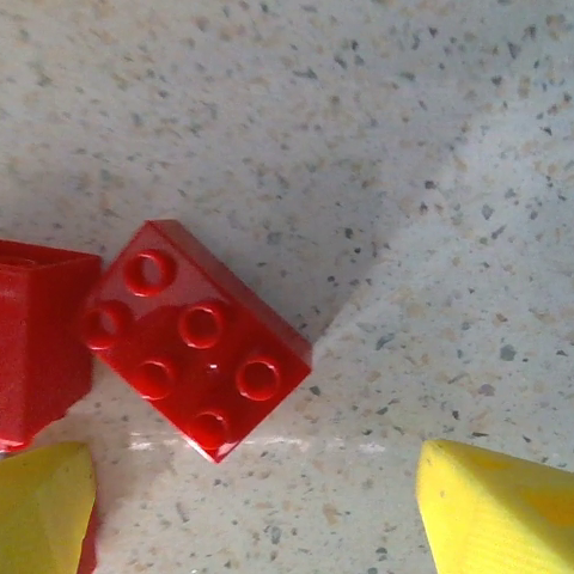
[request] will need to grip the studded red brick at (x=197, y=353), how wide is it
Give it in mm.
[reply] 47 millimetres
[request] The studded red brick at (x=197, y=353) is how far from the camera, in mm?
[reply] 101 millimetres
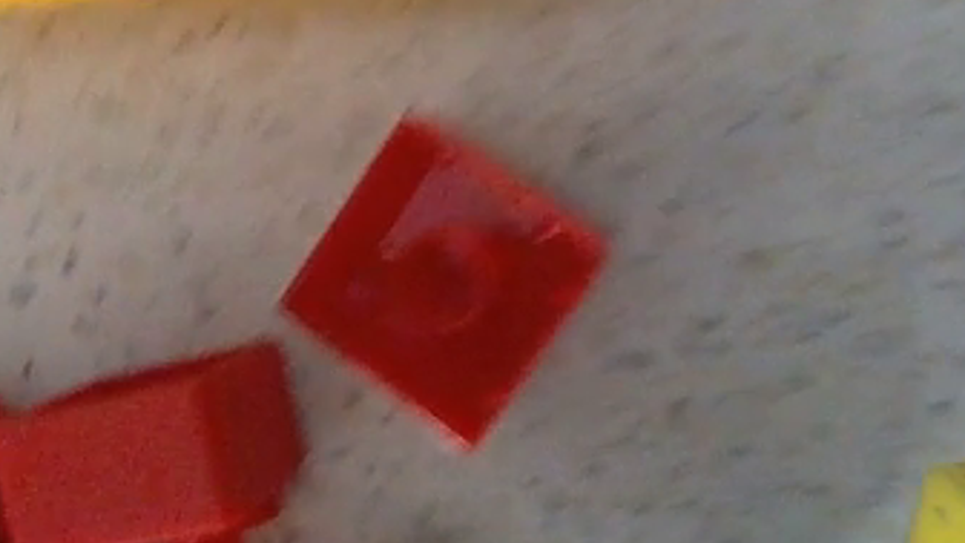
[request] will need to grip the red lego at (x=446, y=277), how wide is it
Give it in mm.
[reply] 32 millimetres
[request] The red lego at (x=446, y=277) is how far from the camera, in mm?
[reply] 145 millimetres
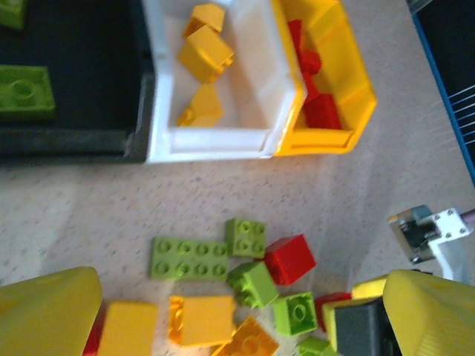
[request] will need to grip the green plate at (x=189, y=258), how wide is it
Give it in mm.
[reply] 31 millimetres
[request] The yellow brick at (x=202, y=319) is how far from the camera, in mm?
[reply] 201 millimetres
